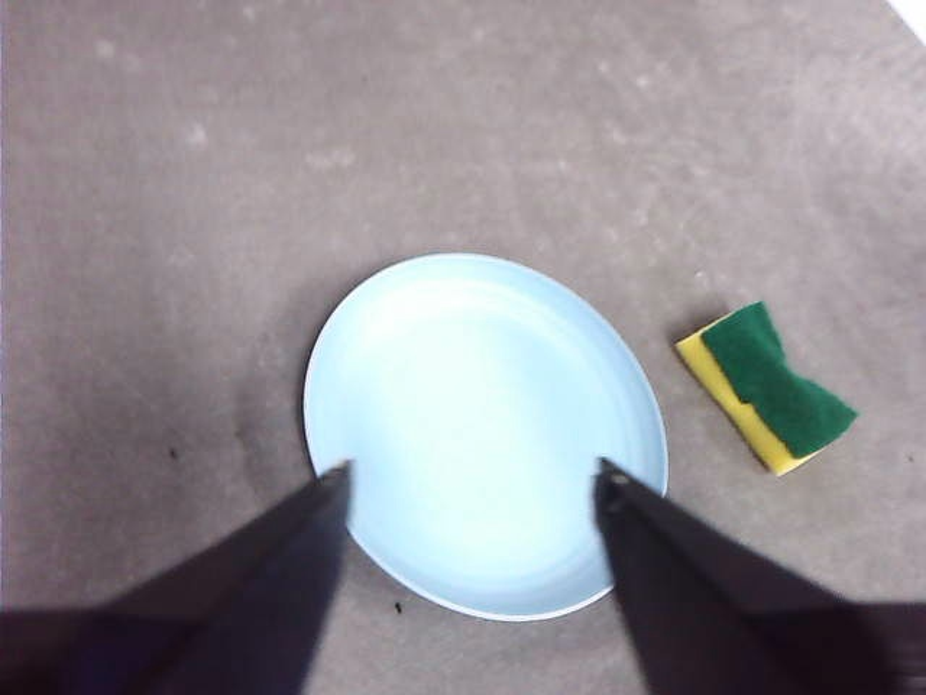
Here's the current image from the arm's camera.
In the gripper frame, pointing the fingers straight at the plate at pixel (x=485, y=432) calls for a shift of 1 cm right and 9 cm down.
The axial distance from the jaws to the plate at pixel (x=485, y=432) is 20 cm.
